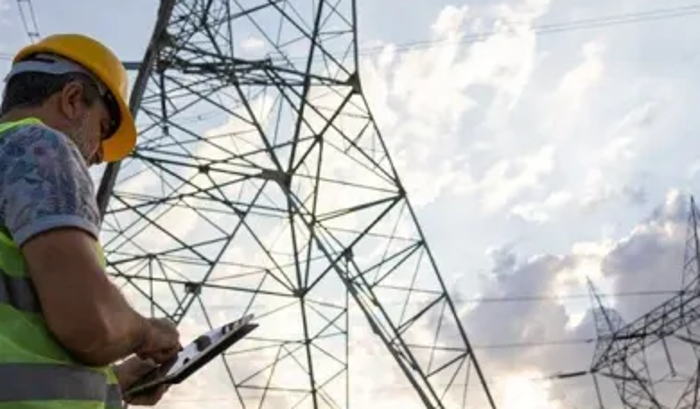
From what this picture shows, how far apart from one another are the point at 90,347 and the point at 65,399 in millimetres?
103

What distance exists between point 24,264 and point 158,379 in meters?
0.54

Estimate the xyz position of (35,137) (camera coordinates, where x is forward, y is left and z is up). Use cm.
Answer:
(170, 57, 12)

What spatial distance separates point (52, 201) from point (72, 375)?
12.0 inches

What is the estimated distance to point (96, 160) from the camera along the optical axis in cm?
222

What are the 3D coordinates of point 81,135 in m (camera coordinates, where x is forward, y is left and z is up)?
(2.03, 0.58, 0.15)

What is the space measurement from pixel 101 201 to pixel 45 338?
9.01 m

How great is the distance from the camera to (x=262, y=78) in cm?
1215

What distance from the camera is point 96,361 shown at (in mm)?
1657

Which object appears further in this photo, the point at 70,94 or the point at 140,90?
the point at 140,90

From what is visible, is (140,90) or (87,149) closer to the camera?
(87,149)

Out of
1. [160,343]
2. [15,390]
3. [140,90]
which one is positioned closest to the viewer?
[15,390]

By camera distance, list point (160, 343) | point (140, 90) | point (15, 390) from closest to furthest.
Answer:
point (15, 390) < point (160, 343) < point (140, 90)

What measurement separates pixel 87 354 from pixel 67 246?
0.19 m

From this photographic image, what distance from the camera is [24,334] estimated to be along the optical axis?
161 cm

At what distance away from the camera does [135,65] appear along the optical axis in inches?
464

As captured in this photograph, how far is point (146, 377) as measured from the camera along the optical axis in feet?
6.98

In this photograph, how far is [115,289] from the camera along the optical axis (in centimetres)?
162

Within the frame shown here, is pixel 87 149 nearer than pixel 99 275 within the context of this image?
No

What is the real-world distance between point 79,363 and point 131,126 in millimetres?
991

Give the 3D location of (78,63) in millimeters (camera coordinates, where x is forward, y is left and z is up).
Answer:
(2065, 597, 309)

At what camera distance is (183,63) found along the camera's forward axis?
1215 centimetres

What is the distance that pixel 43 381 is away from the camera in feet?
5.24
